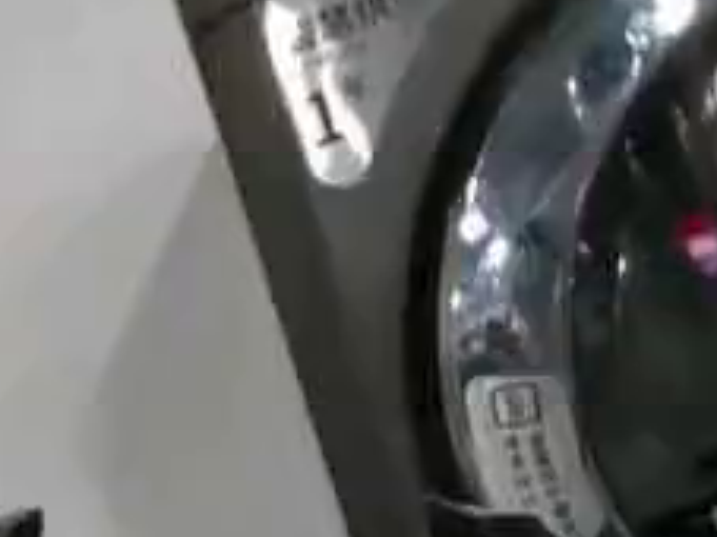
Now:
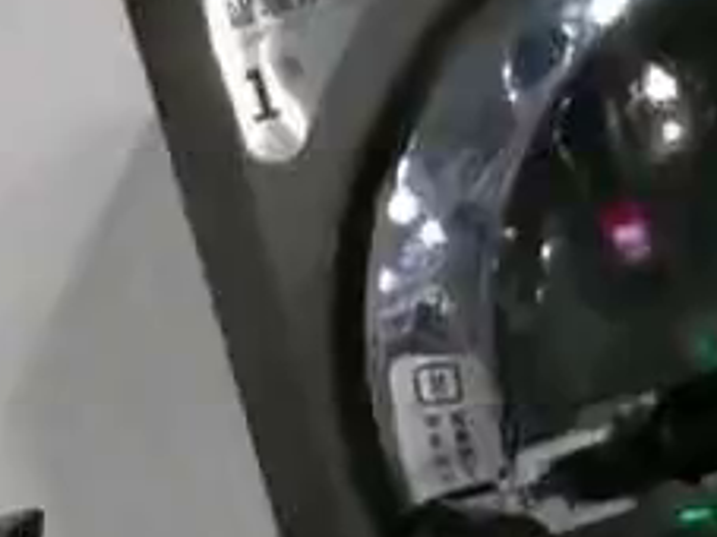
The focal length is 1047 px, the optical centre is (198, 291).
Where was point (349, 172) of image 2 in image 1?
[415, 192]
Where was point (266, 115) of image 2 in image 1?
[330, 138]
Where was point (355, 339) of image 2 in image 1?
[429, 361]
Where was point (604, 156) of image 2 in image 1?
[677, 166]
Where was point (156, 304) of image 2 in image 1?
[224, 328]
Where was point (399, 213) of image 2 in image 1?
[468, 232]
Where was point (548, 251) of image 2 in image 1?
[623, 265]
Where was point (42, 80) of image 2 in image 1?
[105, 109]
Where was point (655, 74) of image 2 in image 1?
out of view
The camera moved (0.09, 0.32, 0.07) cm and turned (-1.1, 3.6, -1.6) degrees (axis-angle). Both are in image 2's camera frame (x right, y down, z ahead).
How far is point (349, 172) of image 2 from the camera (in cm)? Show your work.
Same point in image 1: (415, 192)
Lens distortion: small
Without the rotation = (415, 192) rotated by (1.1, -3.6, 1.6) degrees = (350, 178)
Shift in y = 178 − 172 = 6 px, too small to triangulate
Depth ≈ 63.2 cm
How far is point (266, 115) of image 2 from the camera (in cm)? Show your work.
Same point in image 1: (330, 138)
Lens distortion: small
Without the rotation = (330, 138) rotated by (1.1, -3.6, 1.6) degrees = (268, 121)
Shift in y = 121 − 115 = 6 px, too small to triangulate
Depth ≈ 63.5 cm
